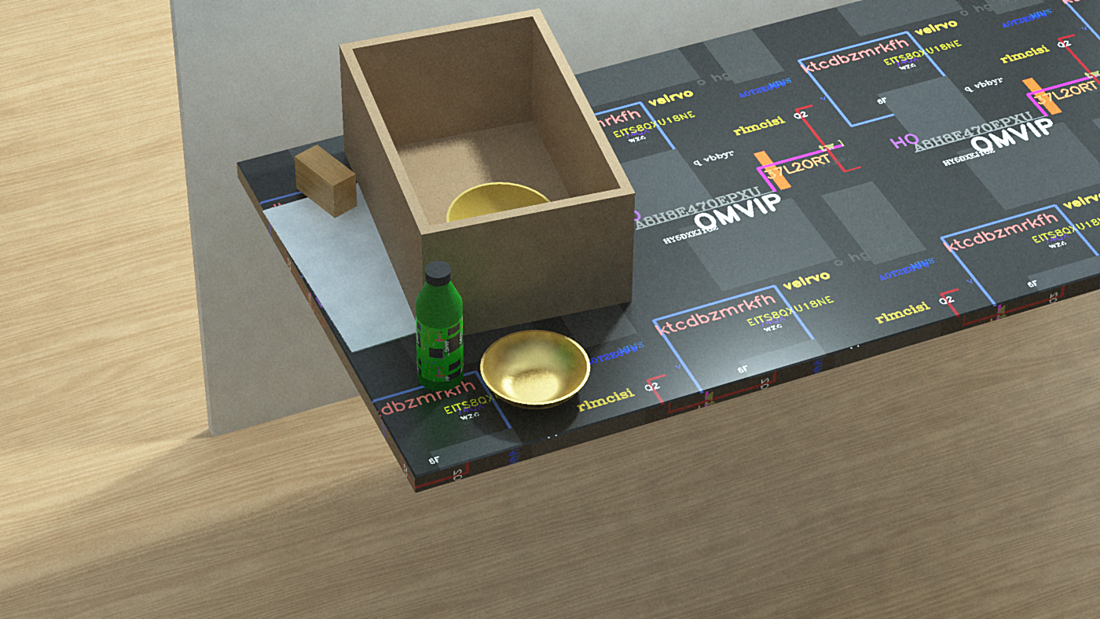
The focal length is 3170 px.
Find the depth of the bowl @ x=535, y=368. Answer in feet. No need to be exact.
12 feet.

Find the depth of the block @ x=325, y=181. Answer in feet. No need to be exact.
13 feet.

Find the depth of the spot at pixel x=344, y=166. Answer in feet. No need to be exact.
13 feet.

